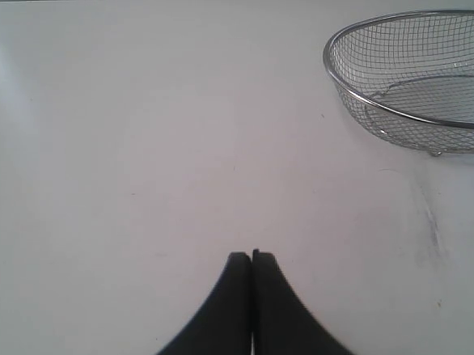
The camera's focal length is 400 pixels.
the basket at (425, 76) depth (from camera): 0.45 m
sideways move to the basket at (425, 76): Right: 0.20 m
